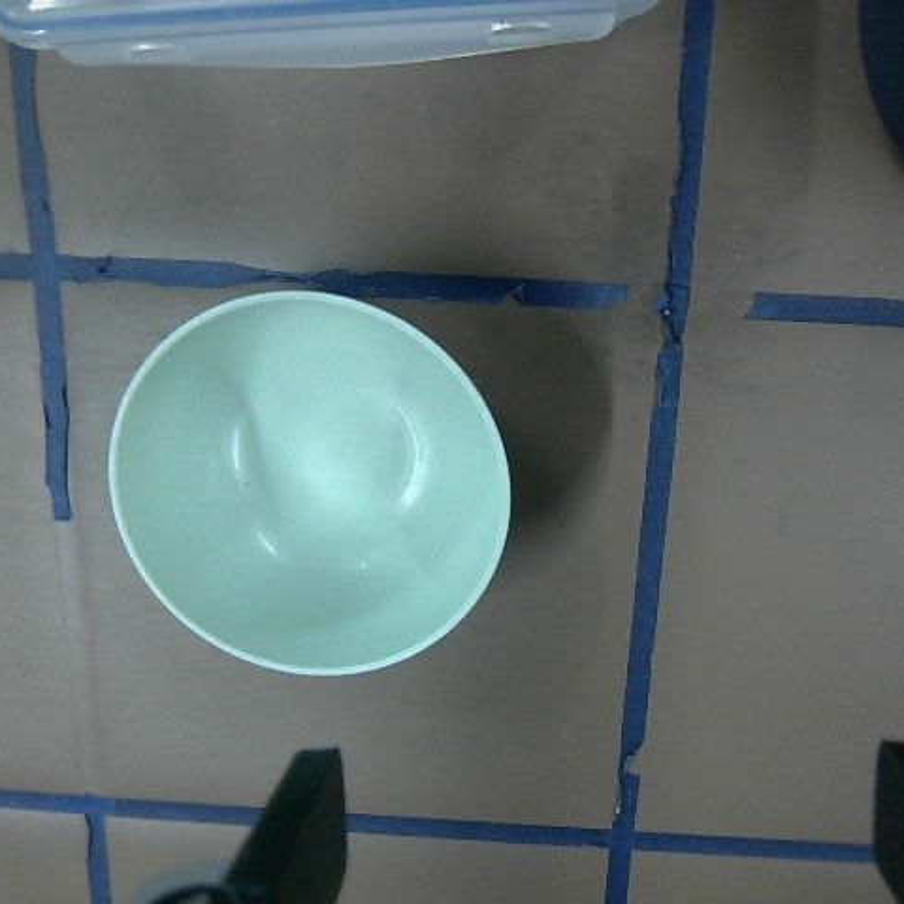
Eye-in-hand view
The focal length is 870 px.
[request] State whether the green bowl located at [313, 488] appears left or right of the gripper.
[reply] left
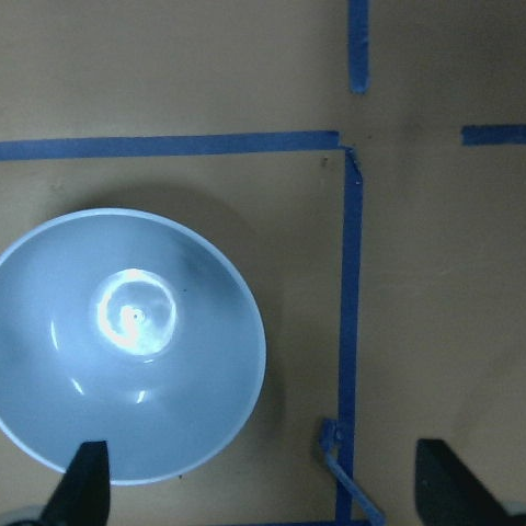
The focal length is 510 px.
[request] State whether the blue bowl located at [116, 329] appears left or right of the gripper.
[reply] left
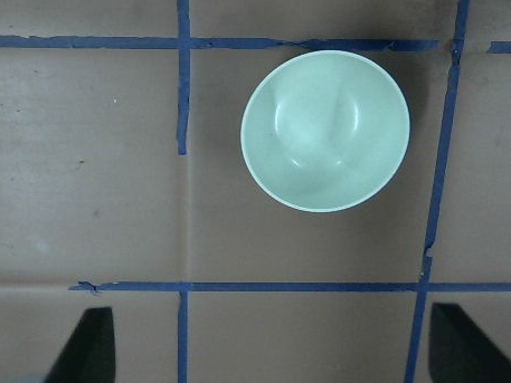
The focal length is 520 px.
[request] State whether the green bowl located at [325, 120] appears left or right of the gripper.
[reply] right
